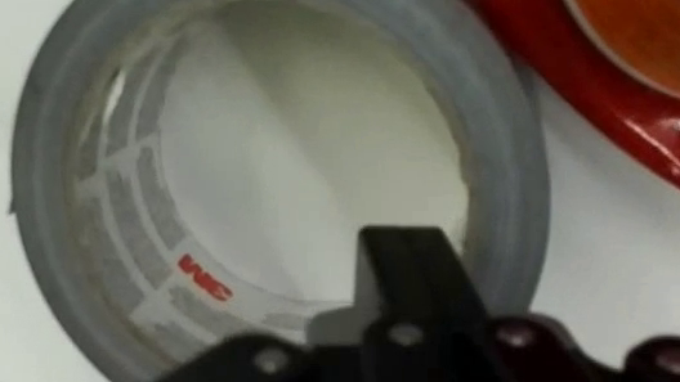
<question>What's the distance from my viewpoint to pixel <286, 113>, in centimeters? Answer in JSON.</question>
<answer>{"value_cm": 22.8}</answer>
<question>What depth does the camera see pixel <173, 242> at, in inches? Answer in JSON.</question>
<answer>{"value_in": 8.9}</answer>
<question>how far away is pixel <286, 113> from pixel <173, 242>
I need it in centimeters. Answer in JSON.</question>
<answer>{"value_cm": 4.2}</answer>
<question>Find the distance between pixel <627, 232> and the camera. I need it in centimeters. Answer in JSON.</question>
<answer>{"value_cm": 22.1}</answer>
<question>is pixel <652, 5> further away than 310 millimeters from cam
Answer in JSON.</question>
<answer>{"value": false}</answer>
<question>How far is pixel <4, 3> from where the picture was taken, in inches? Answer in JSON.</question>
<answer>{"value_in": 9.2}</answer>
